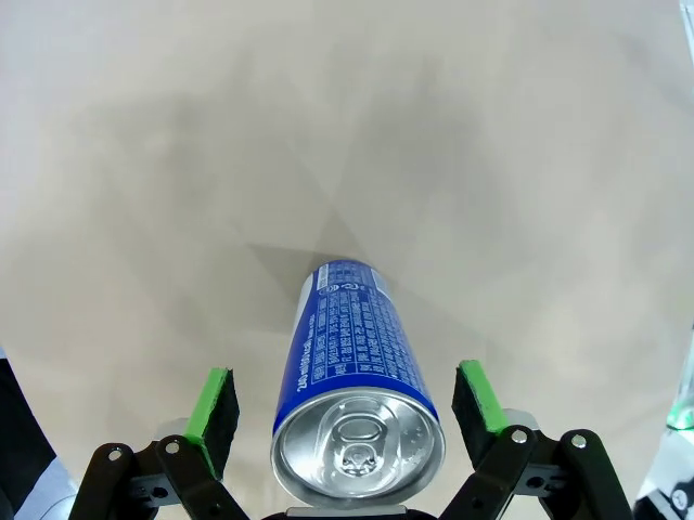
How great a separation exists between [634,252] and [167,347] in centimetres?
32.7

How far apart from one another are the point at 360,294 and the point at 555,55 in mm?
184

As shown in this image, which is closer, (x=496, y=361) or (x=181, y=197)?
(x=181, y=197)

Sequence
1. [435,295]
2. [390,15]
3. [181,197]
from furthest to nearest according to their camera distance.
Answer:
1. [435,295]
2. [181,197]
3. [390,15]

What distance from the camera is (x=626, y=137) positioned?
204mm

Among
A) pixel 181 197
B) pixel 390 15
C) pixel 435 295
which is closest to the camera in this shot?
pixel 390 15

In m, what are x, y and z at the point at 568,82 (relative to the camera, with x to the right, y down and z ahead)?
(0.135, -0.112, 0.194)

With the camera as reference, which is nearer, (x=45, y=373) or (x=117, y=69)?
(x=117, y=69)

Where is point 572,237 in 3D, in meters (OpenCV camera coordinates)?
(0.144, -0.019, 0.222)

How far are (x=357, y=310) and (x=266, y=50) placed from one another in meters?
0.14

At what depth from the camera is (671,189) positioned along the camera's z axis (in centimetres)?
21.4

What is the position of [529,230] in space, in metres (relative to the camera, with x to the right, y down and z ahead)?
(0.111, -0.023, 0.220)

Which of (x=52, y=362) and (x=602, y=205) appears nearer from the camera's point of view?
(x=602, y=205)

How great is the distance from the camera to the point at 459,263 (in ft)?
0.74

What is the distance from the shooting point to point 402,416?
0.351 ft

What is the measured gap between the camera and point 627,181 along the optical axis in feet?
0.70

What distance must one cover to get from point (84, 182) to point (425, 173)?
20.5 cm

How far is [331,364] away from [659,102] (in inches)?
11.08

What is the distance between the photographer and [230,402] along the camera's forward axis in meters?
0.13

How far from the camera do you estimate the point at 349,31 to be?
184mm

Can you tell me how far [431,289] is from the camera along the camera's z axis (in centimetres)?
22.9

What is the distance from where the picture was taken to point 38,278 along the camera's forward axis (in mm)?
218

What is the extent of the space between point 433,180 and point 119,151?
182 mm
